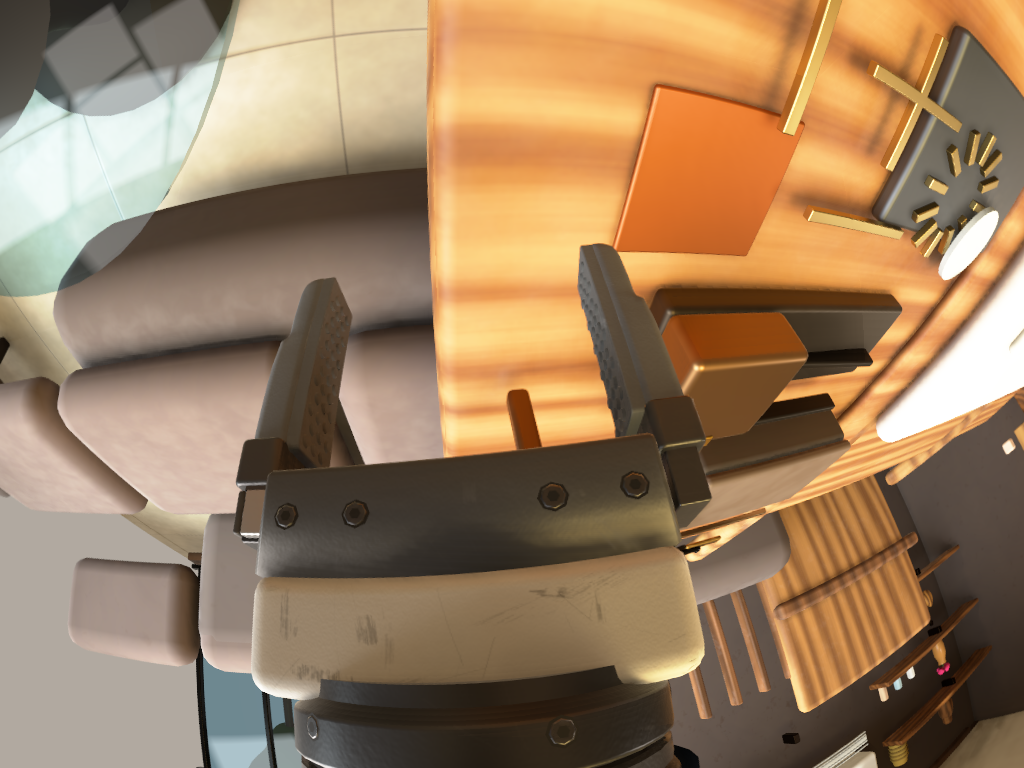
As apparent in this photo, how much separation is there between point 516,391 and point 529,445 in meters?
0.038

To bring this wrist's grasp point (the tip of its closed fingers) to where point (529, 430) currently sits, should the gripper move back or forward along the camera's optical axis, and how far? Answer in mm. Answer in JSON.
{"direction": "forward", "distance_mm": 132}

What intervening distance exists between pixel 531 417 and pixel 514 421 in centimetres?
1.0

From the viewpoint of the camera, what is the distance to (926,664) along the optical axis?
187.0cm

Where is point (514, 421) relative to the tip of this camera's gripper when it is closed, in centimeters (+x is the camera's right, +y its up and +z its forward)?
(1.7, -5.2, 13.7)

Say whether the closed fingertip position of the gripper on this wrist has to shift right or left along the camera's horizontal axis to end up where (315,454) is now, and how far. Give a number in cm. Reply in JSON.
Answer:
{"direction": "left", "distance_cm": 2.9}

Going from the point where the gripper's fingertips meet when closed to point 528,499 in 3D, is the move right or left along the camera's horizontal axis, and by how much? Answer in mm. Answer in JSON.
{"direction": "right", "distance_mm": 18}

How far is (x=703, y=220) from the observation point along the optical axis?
208 millimetres

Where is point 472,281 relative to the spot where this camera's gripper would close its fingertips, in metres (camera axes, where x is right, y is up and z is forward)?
(-0.005, 0.022, 0.097)

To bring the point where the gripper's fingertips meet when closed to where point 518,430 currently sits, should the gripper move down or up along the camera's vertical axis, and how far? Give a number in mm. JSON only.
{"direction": "down", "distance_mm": 57}

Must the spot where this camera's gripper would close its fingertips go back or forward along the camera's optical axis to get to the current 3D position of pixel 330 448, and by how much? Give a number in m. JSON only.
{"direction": "back", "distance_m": 0.023}

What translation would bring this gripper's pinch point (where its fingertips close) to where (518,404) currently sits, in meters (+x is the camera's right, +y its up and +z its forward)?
(0.019, -0.042, 0.142)

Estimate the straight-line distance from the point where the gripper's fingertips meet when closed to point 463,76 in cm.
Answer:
8.5

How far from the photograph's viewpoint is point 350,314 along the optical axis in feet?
0.427

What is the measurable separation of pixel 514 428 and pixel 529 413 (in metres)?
0.013

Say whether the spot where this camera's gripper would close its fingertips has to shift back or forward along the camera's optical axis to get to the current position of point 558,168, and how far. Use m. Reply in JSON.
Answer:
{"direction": "forward", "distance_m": 0.053}

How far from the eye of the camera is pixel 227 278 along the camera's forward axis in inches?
22.53

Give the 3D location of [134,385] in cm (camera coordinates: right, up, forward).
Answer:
(-61.5, -0.2, 55.2)

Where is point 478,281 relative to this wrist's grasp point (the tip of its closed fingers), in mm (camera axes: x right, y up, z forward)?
(-2, 22, 98)

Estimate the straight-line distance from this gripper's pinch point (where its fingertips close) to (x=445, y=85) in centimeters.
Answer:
8.5
